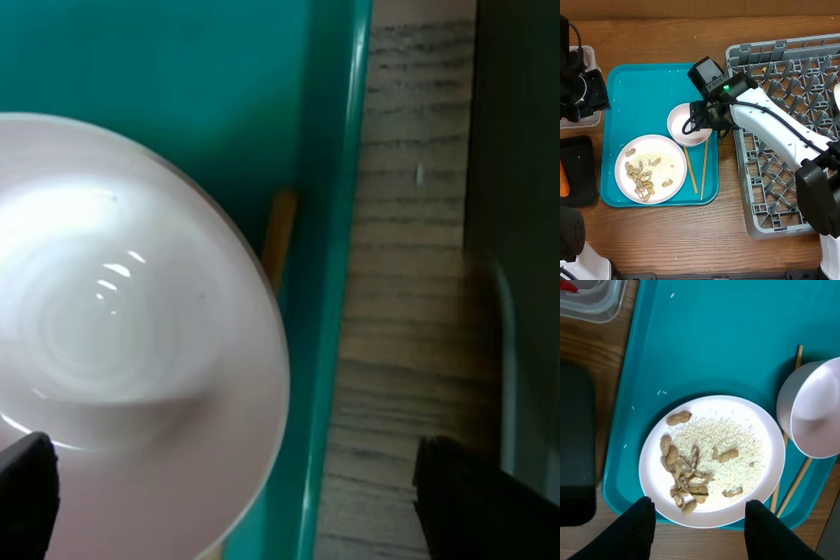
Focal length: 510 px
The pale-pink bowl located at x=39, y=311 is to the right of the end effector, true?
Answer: No.
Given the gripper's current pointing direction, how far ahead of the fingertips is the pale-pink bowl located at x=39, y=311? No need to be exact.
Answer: Approx. 62 mm.
